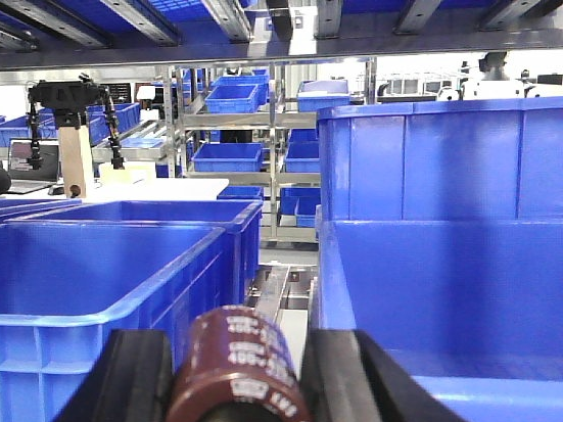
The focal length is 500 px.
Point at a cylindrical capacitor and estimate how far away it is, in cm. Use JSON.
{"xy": [236, 409], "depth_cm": 9.4}
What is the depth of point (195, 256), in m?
0.454
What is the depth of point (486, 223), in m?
0.579
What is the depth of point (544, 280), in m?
0.570
